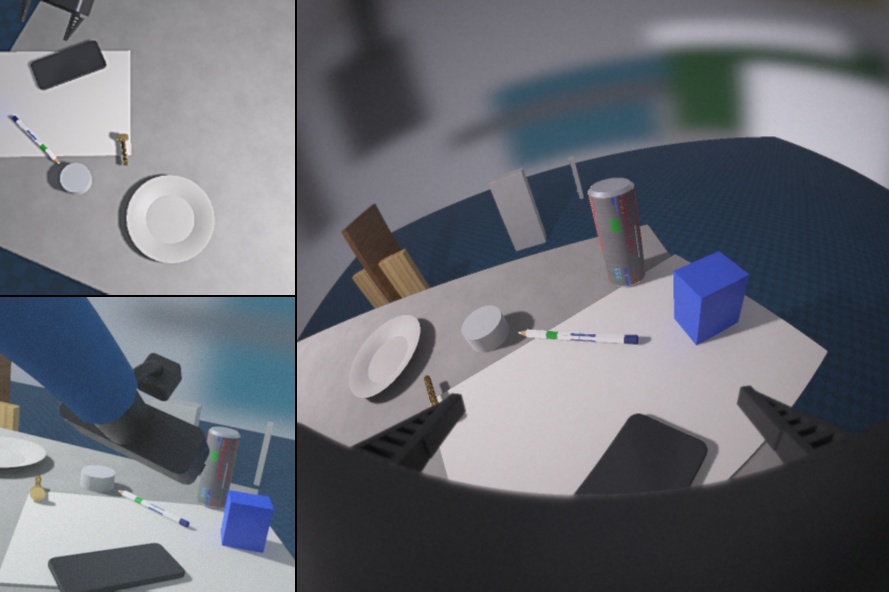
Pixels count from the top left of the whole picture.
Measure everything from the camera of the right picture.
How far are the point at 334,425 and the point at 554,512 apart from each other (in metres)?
0.52

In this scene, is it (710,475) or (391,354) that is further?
(391,354)

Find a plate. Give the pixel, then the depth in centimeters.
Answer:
(384, 355), 36.1 centimeters

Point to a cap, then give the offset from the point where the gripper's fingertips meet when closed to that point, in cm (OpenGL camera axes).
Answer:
[485, 328], offset (-13.6, -0.3, -23.4)

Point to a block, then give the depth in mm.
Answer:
[708,296], 228 mm

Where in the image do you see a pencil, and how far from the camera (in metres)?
[583, 337], 0.302 metres

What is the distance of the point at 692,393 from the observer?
234 mm

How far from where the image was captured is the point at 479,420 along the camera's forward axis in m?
0.26

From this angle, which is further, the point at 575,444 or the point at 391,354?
the point at 391,354

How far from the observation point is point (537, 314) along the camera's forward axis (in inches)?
14.31

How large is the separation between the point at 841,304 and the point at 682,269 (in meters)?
1.68

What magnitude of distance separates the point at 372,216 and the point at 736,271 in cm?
193.8

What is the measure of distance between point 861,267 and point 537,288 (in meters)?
2.26

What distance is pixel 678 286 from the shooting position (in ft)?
0.86

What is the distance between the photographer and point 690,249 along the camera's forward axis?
6.071ft

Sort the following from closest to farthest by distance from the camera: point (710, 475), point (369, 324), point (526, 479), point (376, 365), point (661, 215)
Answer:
point (710, 475), point (526, 479), point (376, 365), point (369, 324), point (661, 215)

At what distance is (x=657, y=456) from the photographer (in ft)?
0.63

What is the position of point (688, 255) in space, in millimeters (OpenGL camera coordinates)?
(660, 281, -1802)

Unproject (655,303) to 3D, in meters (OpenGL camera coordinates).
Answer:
(0.077, -0.010, -0.328)

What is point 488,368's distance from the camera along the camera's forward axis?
12.06 inches

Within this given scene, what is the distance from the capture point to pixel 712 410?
0.22m

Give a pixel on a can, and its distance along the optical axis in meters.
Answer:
(618,230), 0.301 meters
